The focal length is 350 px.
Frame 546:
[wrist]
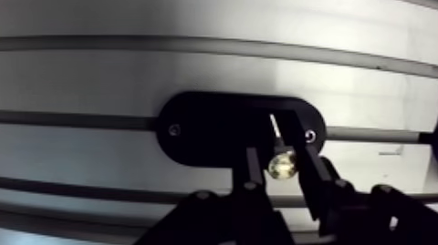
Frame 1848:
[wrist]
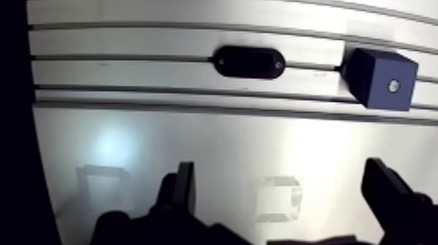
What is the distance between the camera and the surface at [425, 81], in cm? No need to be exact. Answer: 53 cm.
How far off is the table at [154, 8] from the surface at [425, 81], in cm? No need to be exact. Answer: 46 cm.
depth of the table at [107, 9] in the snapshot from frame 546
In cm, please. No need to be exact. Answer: 20 cm.
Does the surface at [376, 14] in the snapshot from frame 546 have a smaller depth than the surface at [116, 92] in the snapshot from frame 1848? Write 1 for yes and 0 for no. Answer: 1
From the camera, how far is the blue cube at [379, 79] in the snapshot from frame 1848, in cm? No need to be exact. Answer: 45 cm.
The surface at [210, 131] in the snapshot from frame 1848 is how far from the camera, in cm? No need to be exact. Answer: 54 cm.
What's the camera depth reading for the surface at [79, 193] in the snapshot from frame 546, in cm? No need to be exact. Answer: 23 cm.
